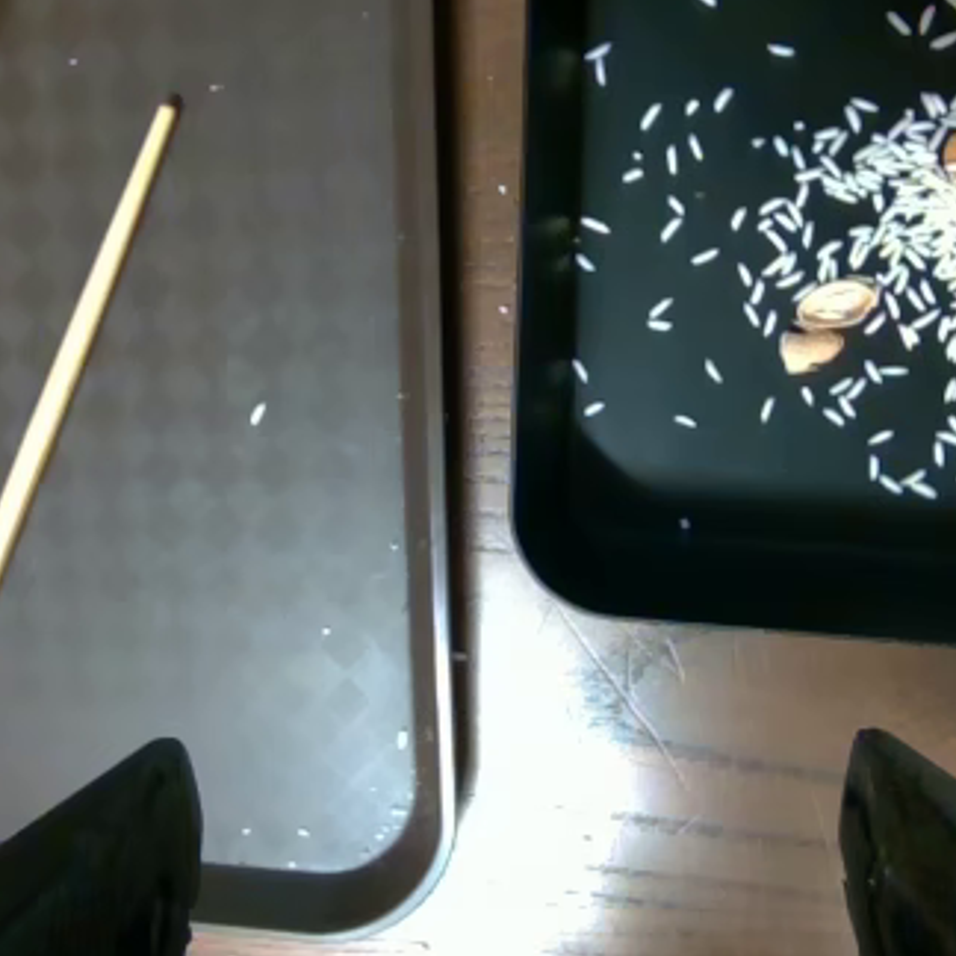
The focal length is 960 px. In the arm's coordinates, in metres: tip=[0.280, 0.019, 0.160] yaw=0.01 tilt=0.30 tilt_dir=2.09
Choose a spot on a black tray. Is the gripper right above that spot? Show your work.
Black tray: pixel (709, 526)
Spot straight below the gripper: (599, 492)
Error right in the image ≈ 0.030 m
Error up in the image ≈ -0.008 m
Image right, in the arm's axes = (cos(yaw), sin(yaw)) = (cos(0.01), sin(0.01)) = (1.000, 0.010)
Image up, in the arm's axes = (-sin(yaw), cos(yaw)) = (-0.010, 1.000)
Move = error right × image right + error up × image up = 0.030 × (1.000, 0.010) + (-0.008) × (-0.010, 1.000) = (0.030, -0.008) m
New position = tip + move = (0.280, 0.019) + (0.030, -0.008) = (0.310, 0.011) m
Length of the move = √(0.030² + (-0.008)²) = 0.031 m
Lined up (within 0.02 m)? 0.031 ≥ 0.02, so no
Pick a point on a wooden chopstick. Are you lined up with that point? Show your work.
Wooden chopstick: pixel (75, 349)
Spot straight below the gripper: (599, 492)
Error right in the image ≈ -0.152 m
Error up in the image ≈ 0.038 m
Image right, in the arm's axes = (cos(yaw), sin(yaw)) = (cos(0.01), sin(0.01)) = (1.000, 0.010)
Image up, in the arm's axes = (-sin(yaw), cos(yaw)) = (-0.010, 1.000)
Move = error right × image right + error up × image up = -0.152 × (1.000, 0.010) + 0.038 × (-0.010, 1.000) = (-0.152, 0.036) m
New position = tip + move = (0.280, 0.019) + (-0.152, 0.036) = (0.128, 0.055) m
Length of the move = √((-0.152)² + 0.036²) = 0.156 m
Lined up (within 0.02 m)? 0.156 ≥ 0.02, so no
